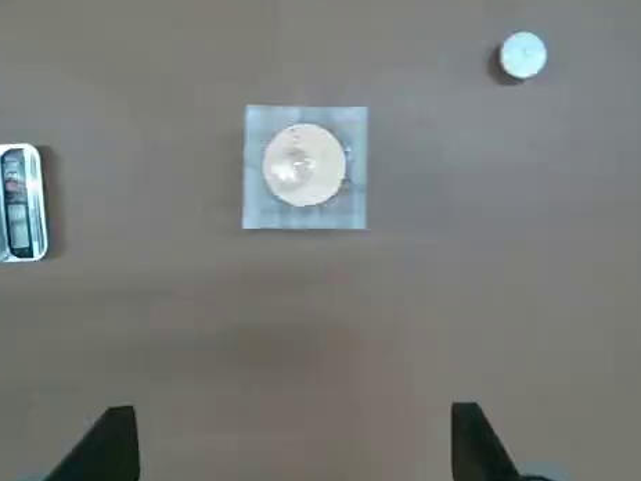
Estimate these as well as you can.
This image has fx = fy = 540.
From where this photo was taken, how far away is the spot at (x=148, y=136), in millimetres? 680 millimeters
What's the z-distance of the spot at (x=323, y=264) from the camera, in millimetres? 680 millimeters
Report the depth value at the spot at (x=29, y=88). I need it in millimetres. 684 millimeters
Estimate, in the real 3D scene, the distance from the spot at (x=485, y=409) to the spot at (x=148, y=136). I need it in millimetres. 551 millimeters
What's the camera's distance to the spot at (x=615, y=276), in millimetres? 655 millimeters
What distance is the spot at (x=188, y=182) from the camera at, in millimetres? 682 millimeters
What distance is there between the spot at (x=188, y=182) and the spot at (x=615, y=276), in millimetres? 545 millimeters
Find the depth of the spot at (x=560, y=423). I need it in millimetres. 679 millimeters
